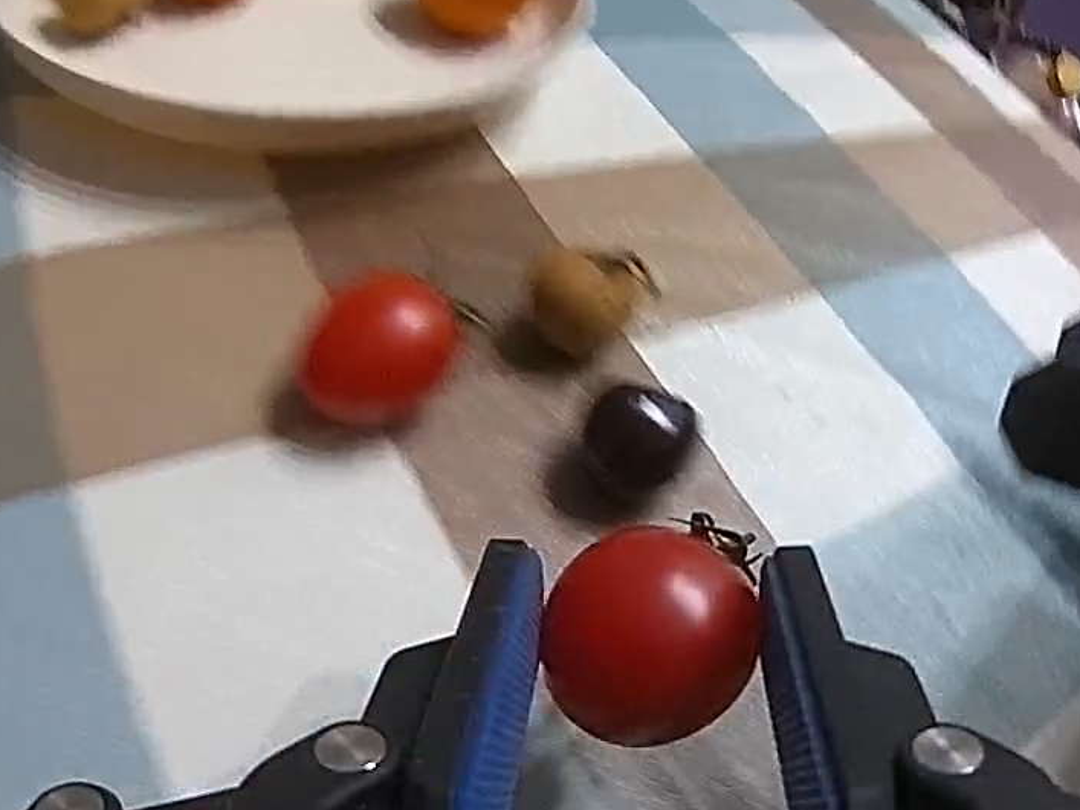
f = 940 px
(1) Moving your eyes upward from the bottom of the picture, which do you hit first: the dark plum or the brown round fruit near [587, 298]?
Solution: the dark plum
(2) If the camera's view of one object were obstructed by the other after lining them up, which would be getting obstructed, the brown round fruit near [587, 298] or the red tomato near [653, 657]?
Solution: the brown round fruit
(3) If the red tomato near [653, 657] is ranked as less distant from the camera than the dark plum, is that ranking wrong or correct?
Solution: correct
